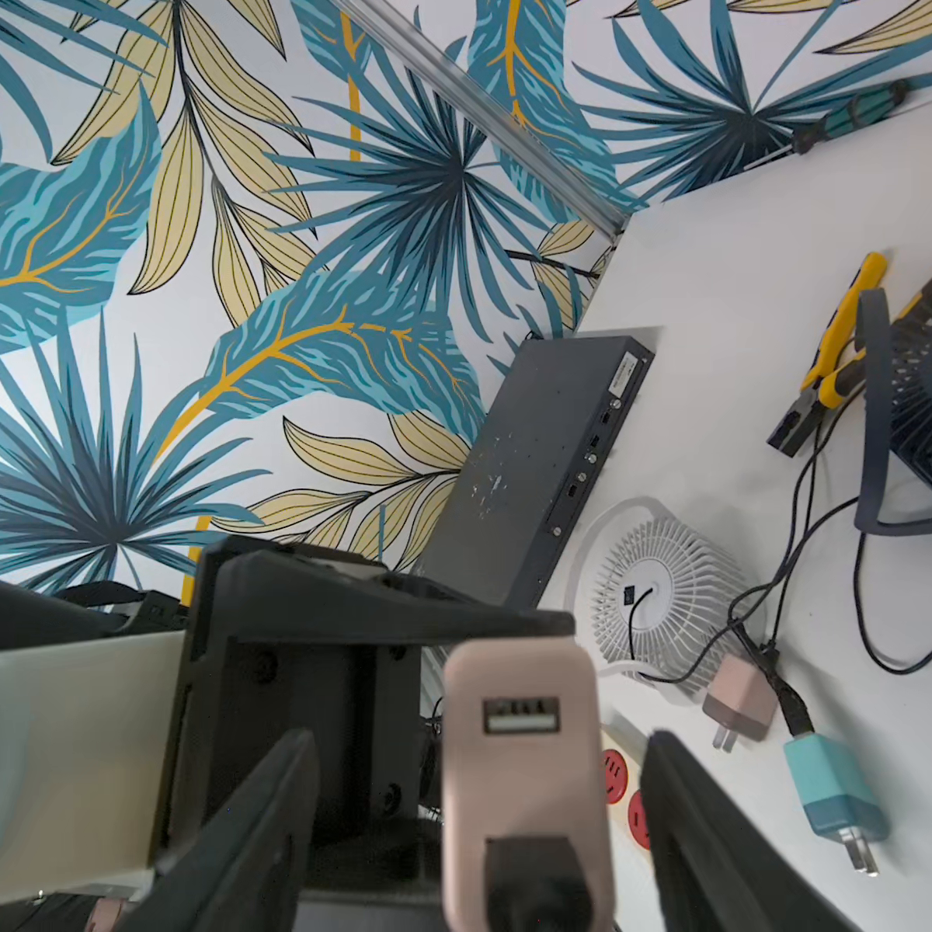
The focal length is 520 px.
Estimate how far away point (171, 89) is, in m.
0.657
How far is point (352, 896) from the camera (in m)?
0.102
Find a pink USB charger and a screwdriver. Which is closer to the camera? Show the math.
Pink USB charger: at (516, 767), depth ≈ 8.1 cm
Screwdriver: at (855, 116), depth ≈ 51.0 cm
Depths: 8.1 < 51.0
Closer to the camera: pink USB charger
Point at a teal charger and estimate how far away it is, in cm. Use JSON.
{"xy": [831, 794], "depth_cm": 29.4}
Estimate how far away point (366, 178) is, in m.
0.764
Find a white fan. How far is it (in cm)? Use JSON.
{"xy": [659, 598], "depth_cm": 41.7}
